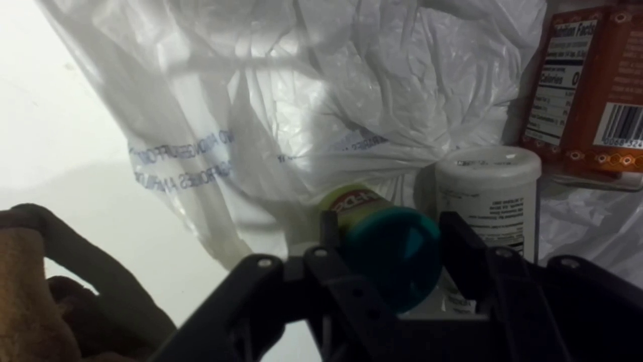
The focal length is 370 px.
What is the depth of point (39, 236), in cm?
19.5
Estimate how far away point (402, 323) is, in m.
0.086
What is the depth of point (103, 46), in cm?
13.9
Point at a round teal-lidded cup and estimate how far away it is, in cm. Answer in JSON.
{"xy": [392, 253], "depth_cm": 15.9}
